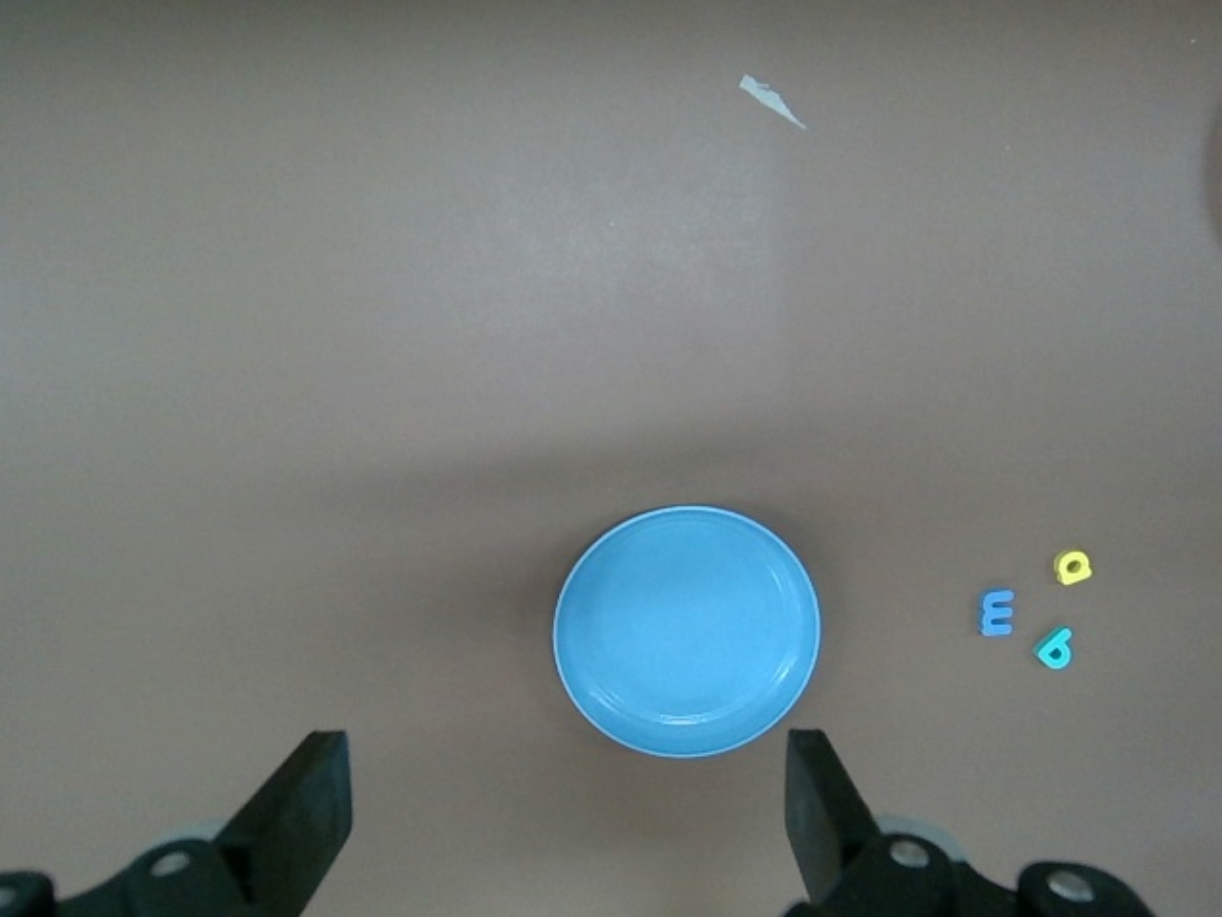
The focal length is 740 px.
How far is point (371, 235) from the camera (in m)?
0.51
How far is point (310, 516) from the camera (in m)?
0.55
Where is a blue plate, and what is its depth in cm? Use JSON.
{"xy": [684, 639], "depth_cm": 56.5}
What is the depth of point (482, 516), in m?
0.55
